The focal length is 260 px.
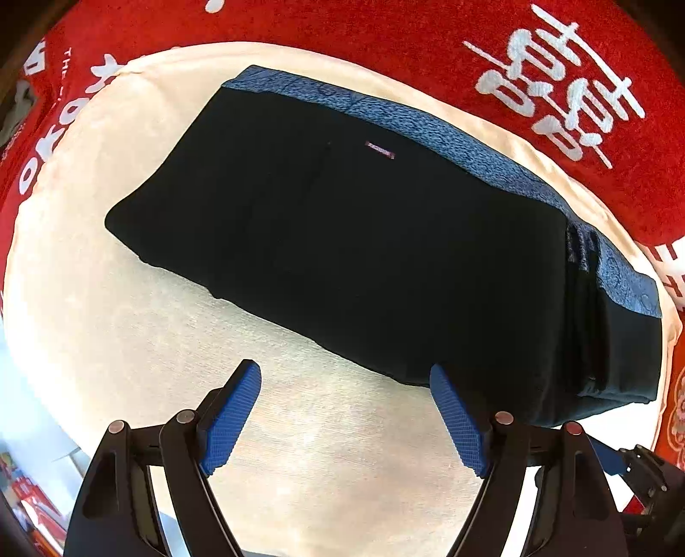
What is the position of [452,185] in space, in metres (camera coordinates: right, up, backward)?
(0.081, 0.078, -0.175)

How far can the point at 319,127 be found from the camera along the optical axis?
0.174 metres

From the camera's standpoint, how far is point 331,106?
17.7cm

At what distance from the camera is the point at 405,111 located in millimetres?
177

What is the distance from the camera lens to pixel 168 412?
0.148 metres

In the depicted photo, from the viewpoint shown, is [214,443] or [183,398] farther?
[183,398]

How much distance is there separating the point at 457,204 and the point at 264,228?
13.5 cm

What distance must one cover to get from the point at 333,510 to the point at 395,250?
194 millimetres

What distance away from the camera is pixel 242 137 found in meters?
0.167

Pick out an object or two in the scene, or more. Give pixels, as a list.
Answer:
- cream cloth [171, 334]

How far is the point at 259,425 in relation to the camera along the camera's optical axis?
15.2 centimetres

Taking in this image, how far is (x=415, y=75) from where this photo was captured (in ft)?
0.641

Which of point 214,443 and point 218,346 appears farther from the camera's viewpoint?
point 218,346

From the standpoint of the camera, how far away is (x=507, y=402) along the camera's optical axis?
0.128 meters

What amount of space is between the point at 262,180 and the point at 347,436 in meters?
0.180

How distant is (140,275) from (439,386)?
21.9 cm

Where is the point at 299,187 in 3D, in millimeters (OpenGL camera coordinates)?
(-30, 67, -164)
